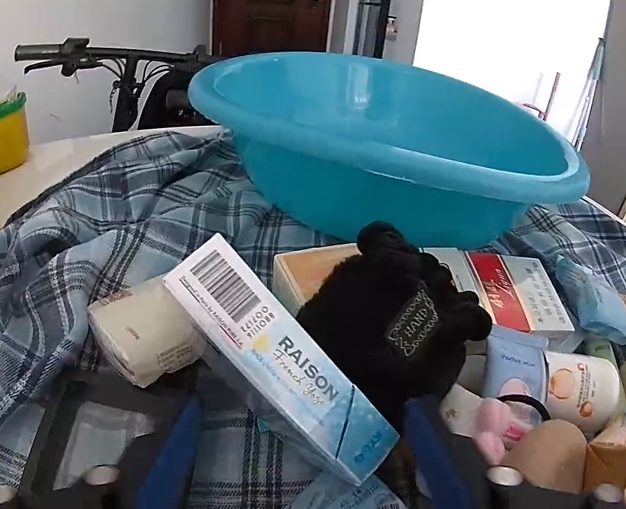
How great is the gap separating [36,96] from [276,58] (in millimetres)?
940

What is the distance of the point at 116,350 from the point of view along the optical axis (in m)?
0.13

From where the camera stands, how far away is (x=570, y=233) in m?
0.30

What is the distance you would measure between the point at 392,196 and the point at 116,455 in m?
0.19

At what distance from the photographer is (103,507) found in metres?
0.06

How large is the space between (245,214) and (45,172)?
28.2 cm

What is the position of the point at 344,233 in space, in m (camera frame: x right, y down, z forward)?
(0.021, -0.014, 0.256)

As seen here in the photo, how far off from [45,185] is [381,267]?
0.38 m

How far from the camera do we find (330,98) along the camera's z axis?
0.42 meters

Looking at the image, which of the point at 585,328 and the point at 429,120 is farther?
the point at 429,120

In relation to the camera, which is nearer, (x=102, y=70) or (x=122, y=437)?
(x=122, y=437)

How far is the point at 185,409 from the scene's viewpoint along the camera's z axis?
0.09 metres

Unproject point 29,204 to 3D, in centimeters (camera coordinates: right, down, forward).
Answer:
(-23.0, -4.9, 24.6)

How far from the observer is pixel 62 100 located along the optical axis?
3.271ft

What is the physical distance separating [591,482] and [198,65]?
795mm

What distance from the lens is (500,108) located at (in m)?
0.36

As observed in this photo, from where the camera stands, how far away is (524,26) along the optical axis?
1.21m

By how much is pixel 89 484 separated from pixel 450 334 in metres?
0.12

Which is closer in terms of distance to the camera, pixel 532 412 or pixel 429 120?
pixel 532 412

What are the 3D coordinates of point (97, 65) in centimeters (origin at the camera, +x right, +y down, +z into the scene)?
(-37.9, -35.5, 54.1)

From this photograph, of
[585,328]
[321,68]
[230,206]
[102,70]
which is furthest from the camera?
[102,70]

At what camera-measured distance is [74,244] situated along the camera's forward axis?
197 mm

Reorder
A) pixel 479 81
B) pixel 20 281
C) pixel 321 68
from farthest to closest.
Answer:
1. pixel 479 81
2. pixel 321 68
3. pixel 20 281
